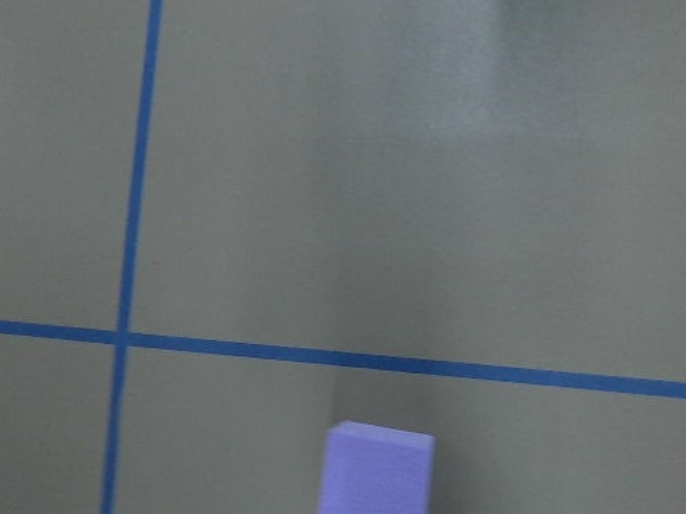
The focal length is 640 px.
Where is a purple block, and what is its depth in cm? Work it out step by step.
Position in the image: (376, 467)
Edges: (323, 480), (428, 493)
Apparent size = √((428 - 323)² + (493 - 480)²) = 106 px
Actual size ≈ 6.2 cm
Distance from the camera = focal length × actual size / apparent size = 640 × 6.2 / 106 = 37.4 cm
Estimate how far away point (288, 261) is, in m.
0.456
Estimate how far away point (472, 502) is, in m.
0.423
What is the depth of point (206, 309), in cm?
46.2
